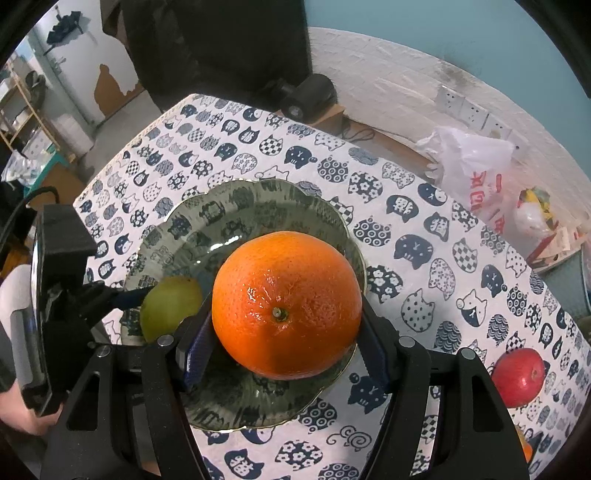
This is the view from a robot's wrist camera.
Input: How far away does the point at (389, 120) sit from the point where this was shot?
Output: I'd say 68.8 centimetres.
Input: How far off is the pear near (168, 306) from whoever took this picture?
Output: The camera is 17.5 centimetres from the pear near (168, 306).
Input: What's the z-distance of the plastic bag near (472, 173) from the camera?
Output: 42.7 centimetres.
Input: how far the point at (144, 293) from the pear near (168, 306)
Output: It's about 4.2 centimetres.
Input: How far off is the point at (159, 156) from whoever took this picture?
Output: Somewhere near 37.3 centimetres.
